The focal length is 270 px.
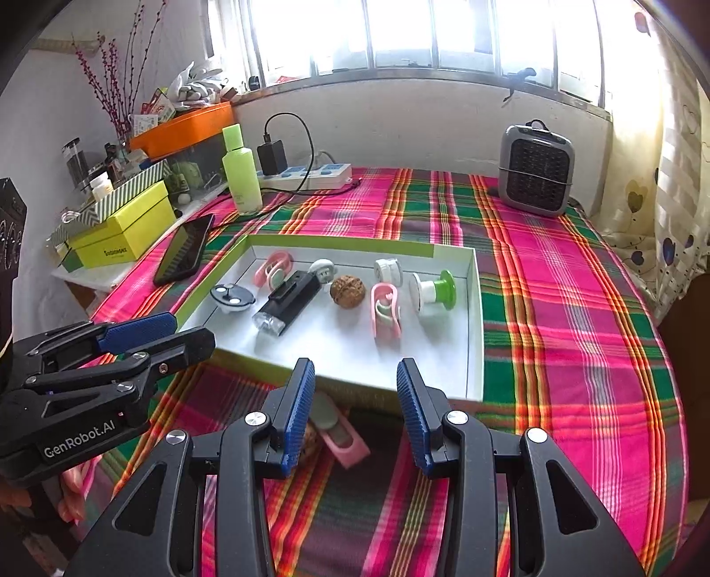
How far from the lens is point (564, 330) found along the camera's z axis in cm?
19.0

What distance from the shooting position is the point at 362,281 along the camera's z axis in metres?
0.262

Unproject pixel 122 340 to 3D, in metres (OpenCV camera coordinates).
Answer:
(-0.142, 0.026, 0.123)

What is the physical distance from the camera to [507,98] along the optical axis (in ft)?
1.271

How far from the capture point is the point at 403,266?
261 millimetres

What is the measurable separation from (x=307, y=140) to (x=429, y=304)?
0.561 metres

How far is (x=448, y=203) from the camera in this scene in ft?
1.247

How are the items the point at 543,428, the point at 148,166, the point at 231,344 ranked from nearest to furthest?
the point at 543,428
the point at 231,344
the point at 148,166

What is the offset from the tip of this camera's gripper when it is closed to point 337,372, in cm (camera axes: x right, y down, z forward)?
(-1.2, 1.8, 6.5)

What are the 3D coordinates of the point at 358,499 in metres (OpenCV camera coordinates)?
(0.004, 0.117, 0.128)

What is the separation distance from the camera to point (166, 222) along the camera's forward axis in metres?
0.450

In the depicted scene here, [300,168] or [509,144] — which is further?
[300,168]

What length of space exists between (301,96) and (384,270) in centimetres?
55.8

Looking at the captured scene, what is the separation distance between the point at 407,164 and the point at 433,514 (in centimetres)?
63.5

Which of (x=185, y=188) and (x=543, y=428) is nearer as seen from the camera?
(x=543, y=428)

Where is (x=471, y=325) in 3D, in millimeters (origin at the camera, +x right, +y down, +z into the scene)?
(93, 22, 199)

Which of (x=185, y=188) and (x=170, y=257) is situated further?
(x=185, y=188)

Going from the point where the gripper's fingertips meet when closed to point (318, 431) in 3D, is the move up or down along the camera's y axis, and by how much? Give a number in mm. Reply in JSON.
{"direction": "down", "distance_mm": 41}

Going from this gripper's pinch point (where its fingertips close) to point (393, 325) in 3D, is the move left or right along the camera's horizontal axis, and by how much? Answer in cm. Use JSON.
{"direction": "right", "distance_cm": 3.0}

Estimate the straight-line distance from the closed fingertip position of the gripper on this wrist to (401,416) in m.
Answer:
0.061

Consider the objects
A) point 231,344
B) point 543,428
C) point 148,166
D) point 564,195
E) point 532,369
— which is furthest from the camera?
point 148,166

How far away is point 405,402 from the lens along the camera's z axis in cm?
10.0

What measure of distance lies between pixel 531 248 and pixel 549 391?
0.194 metres

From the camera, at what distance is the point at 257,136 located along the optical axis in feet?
1.982

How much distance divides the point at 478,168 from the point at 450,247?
436 mm

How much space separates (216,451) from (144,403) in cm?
3.9

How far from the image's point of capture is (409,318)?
0.223m
